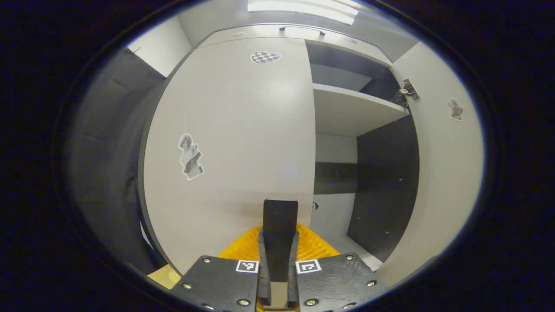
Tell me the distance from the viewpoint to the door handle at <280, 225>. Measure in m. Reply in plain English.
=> The distance between the lens and the door handle at <280, 225> is 0.107 meters.
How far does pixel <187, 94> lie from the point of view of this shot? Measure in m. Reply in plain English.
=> Seen from the camera, pixel <187, 94> lies at a depth of 0.160 meters.
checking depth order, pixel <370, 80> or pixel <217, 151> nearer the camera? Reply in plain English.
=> Of pixel <370, 80> and pixel <217, 151>, the one in front from the camera's view is pixel <217, 151>.
